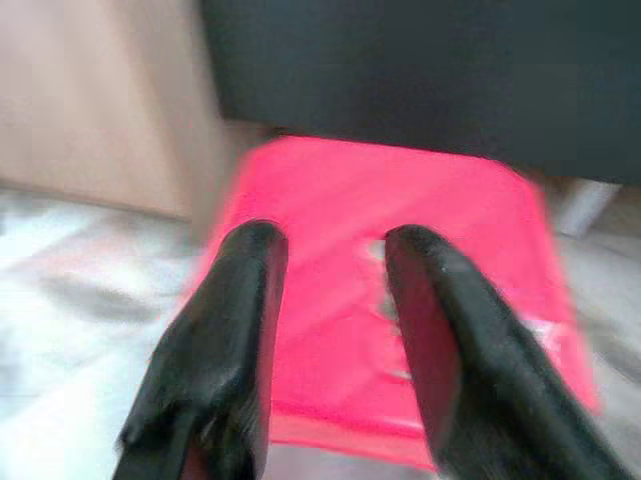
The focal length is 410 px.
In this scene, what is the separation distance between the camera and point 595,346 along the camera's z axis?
2.460 ft

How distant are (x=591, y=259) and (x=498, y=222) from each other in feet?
2.264

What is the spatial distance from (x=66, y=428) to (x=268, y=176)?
56.5cm

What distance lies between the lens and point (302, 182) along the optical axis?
1.163 ft

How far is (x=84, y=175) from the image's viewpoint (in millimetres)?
779

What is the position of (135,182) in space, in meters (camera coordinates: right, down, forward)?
(-0.346, -0.096, 0.757)

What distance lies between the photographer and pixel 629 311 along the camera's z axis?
79.0 centimetres

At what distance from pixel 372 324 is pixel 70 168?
0.749 m

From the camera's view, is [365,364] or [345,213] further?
[345,213]

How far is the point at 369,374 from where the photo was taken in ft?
0.799

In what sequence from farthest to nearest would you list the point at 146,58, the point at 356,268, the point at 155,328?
the point at 155,328 → the point at 146,58 → the point at 356,268

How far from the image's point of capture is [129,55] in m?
0.543

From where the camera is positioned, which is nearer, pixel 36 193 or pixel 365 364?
pixel 365 364

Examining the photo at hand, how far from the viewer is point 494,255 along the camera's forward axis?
0.309m

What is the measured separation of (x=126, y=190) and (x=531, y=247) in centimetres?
72.1

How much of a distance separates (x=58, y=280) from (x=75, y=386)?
240mm

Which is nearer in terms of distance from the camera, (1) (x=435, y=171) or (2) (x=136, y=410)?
(2) (x=136, y=410)

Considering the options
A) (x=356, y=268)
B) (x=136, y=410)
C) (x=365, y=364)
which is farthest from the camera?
(x=356, y=268)

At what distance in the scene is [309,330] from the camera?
0.857ft

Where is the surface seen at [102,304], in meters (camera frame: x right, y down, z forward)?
(-0.418, 0.138, 0.774)

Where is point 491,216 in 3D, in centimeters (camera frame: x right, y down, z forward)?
(14.4, -1.4, 33.5)

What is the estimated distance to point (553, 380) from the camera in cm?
6.0

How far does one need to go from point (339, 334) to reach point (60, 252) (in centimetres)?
81.0
